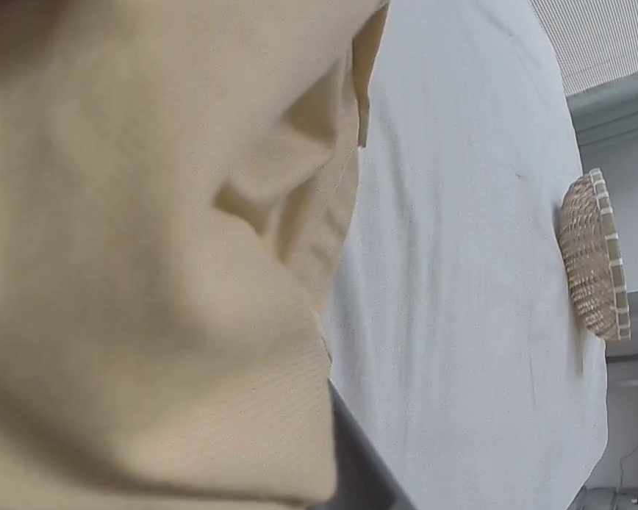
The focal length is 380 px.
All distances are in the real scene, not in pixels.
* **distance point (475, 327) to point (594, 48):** 168.3 cm.
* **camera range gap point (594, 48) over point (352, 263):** 107.9 cm.
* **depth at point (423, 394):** 22.2 cm.
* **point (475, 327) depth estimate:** 28.5 cm.
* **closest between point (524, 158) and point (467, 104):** Point (467, 104).
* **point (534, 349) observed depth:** 38.9 cm.
